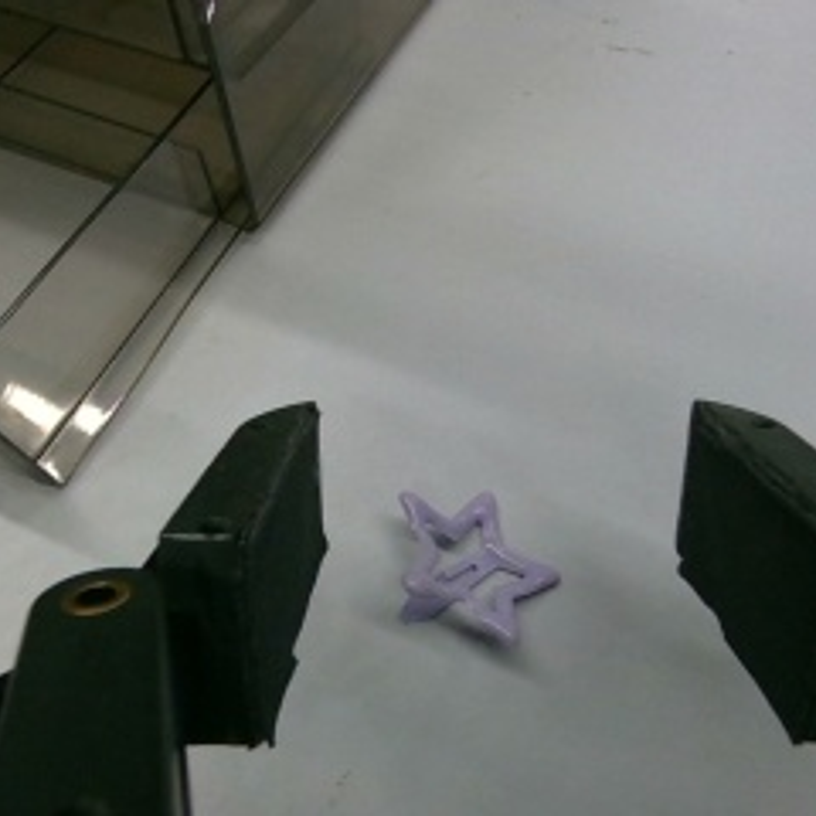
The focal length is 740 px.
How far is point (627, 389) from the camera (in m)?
0.14
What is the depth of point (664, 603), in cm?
11.9
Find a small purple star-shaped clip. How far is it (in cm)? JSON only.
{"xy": [440, 586], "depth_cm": 12.0}
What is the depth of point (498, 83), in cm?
18.7
